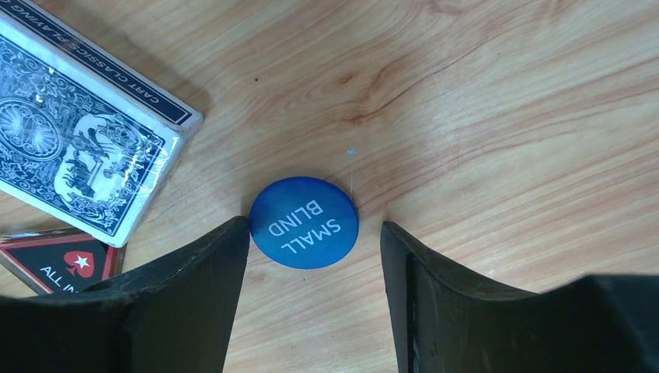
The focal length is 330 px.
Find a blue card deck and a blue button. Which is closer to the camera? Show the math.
Blue card deck: pixel (97, 128), depth ~ 11.0 cm
Blue button: pixel (303, 214), depth ~ 14.2 cm
Compare the depths: 11.0 < 14.2
Closer: blue card deck
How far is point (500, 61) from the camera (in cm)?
11.4
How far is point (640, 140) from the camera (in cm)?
12.6
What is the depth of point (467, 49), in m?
0.112
